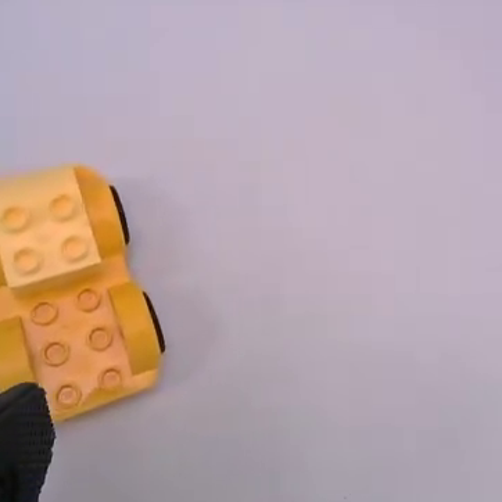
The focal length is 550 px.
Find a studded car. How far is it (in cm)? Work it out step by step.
Position in the image: (58, 289)
Edge pixels: (29, 174), (88, 411)
Size in the image = sqrt((88 - 29)**2 + (411 - 174)**2) = 244 px
Real size ~ 9.0 cm
Depth = focal length * real size / size in the image = 550 * 9.0 / 244 = 20.3 cm
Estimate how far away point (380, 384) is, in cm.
25.8
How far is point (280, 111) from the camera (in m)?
0.29
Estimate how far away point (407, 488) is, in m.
0.24
